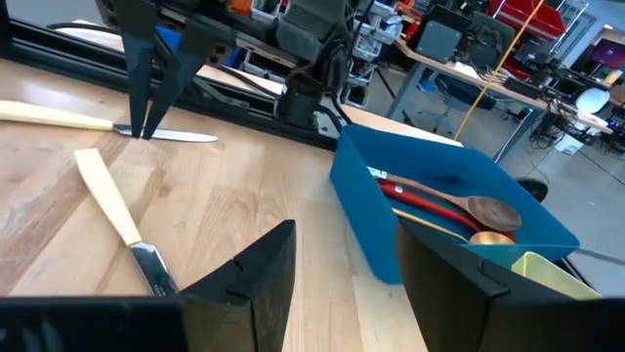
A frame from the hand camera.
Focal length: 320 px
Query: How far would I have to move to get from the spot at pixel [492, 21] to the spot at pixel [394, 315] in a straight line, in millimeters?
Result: Around 2863 mm
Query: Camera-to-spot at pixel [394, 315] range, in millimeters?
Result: Around 275 mm
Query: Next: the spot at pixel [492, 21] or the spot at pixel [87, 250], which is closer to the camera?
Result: The spot at pixel [87, 250]
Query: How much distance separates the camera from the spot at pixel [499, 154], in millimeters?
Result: Around 2777 mm
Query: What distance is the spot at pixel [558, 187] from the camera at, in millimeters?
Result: Around 3223 mm
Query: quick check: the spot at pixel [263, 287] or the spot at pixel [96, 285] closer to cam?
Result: The spot at pixel [263, 287]
